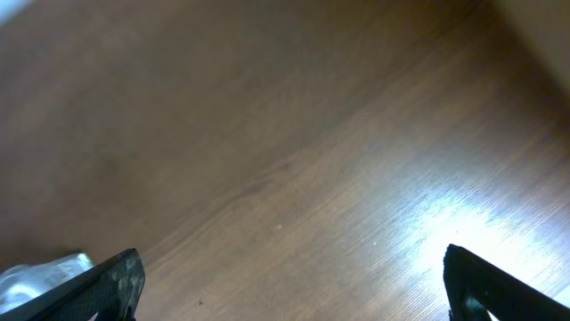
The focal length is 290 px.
What's the camera's distance to pixel (233, 267), in centimetres? A rough figure will do.
=> 41 centimeters
What's the camera depth reading for pixel (368, 92), in centimetres? A rough figure will do.
=> 41 centimeters
Roughly how far is pixel (368, 92) from pixel (330, 254) in the actual scene, in centimetres? A rough figure will do.
=> 24 centimeters
Estimate the camera's range to pixel (330, 254). (in centimetres) A rough figure will do.
=> 41 centimeters
